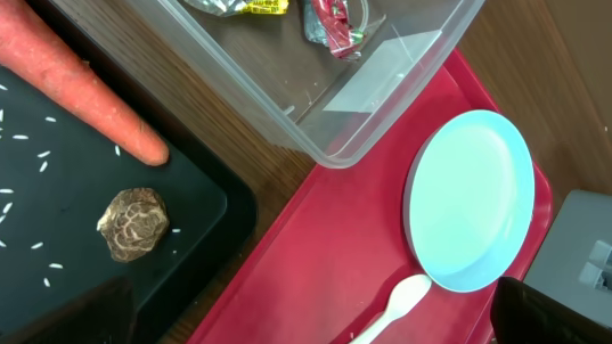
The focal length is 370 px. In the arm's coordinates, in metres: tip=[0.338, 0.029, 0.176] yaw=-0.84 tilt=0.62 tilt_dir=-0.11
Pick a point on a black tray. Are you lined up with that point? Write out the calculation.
Black tray: at (207, 197)
Going straight down, the gripper lands at: (191, 198)
Gap right in the image ≈ 0.012 m
Gap up in the image ≈ 0.000 m
Image right, in the arm's axes = (cos(yaw), sin(yaw)) = (cos(-0.84), sin(-0.84)) = (0.667, -0.745)
Image up, in the arm's axes = (-sin(yaw), cos(yaw)) = (0.745, 0.667)
Move = gap right × image right + gap up × image up = 0.012 × (0.667, -0.745) + 0.000 × (0.745, 0.667) = (0.008, -0.009) m
Goal = tip + move = (0.338, 0.029) + (0.008, -0.009) = (0.346, 0.020) m
Length of the move = √(0.008² + (-0.009)²) = 0.012 m
Lined up (within 0.02 m)? 0.012 < 0.02, so yes
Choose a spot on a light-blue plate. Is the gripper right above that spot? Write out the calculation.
Light-blue plate: at (468, 191)
Going straight down, the gripper lands at: (191, 198)
Gap right in the image ≈ 0.283 m
Gap up in the image ≈ -0.011 m
Image right, in the arm's axes = (cos(yaw), sin(yaw)) = (cos(-0.84), sin(-0.84)) = (0.667, -0.745)
Image up, in the arm's axes = (-sin(yaw), cos(yaw)) = (0.745, 0.667)
Move = gap right × image right + gap up × image up = 0.283 × (0.667, -0.745) + (-0.011) × (0.745, 0.667) = (0.181, -0.218) m
Goal = tip + move = (0.338, 0.029) + (0.181, -0.218) = (0.519, -0.189) m
Length of the move = √(0.181² + (-0.218)²) = 0.283 m
Lined up (within 0.02 m)? 0.283 ≥ 0.02, so no
